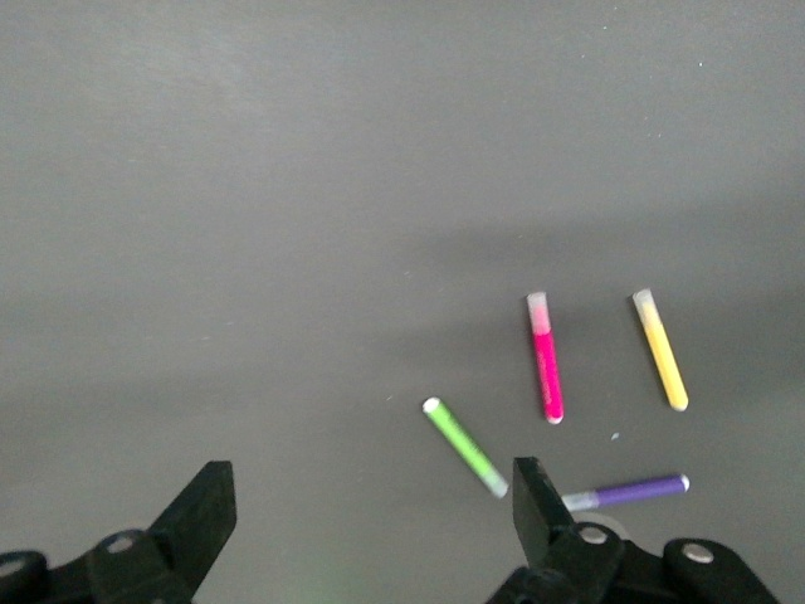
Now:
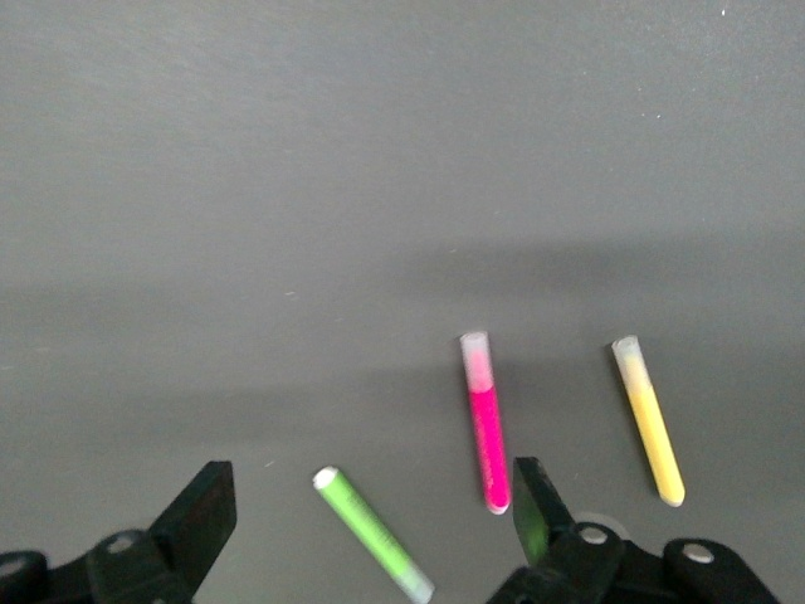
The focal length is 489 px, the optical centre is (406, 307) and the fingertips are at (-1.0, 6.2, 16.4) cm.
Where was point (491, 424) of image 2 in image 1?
[549, 358]
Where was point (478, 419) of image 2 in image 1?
[540, 355]
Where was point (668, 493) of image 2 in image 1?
[676, 403]
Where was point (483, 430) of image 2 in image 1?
[544, 363]
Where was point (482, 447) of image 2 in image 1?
[543, 375]
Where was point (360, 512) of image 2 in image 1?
[456, 429]
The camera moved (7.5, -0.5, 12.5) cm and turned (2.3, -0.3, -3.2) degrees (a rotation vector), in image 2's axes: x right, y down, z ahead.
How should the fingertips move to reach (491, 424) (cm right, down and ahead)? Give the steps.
Match in image 1: (549, 358)
Lens distortion: small
With the camera's turn undone = (549, 358) rotated by (-2.3, 0.3, 3.2) degrees = (549, 386)
Parallax in x = 549 - 491 = 58 px
Pixels from centre = 549 - 406 = 143 px
Depth = (focal length * move right - pixels from centre * move ahead) / parallax = (489 * 7.5 - 143 * 12.5) / 58 = (3667.5 - 1787.5) / 58 = 1880 / 58 = 32.4 cm
Right of the camera = (x - centre x) * depth / focal length = (491 - 406) * 32.4 / 489 = 5.6 cm
Down from the camera = (y - centre y) * depth / focal length = (424 - 307) * 32.4 / 489 = 7.8 cm
Offset = (right, down, depth) - fingertips = (5.6, 7.8, 32.4) - (-1.0, 6.2, 16.4) = (6.6, 1.6, 16.0) cm
Would closing now pinch that exact spot? no
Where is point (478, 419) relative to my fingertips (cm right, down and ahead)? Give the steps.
Match in image 1: (540, 355)
Lens distortion: small
With the camera's turn undone = (540, 355) rotated by (-2.3, 0.3, 3.2) degrees = (540, 383)
Parallax in x = 540 - 478 = 62 px
Pixels from centre = 540 - 406 = 134 px
Depth = (focal length * move right - pixels from centre * move ahead) / parallax = (489 * 7.5 - 134 * 12.5) / 62 = (3667.5 - 1675) / 62 = 1992.5 / 62 = 32.1 cm
Right of the camera = (x - centre x) * depth / focal length = (478 - 406) * 32.1 / 489 = 4.7 cm
Down from the camera = (y - centre y) * depth / focal length = (419 - 307) * 32.1 / 489 = 7.4 cm
Offset = (right, down, depth) - fingertips = (4.7, 7.4, 32.1) - (-1.0, 6.2, 16.4) = (5.7, 1.2, 15.7) cm
Would closing now pinch that exact spot? no
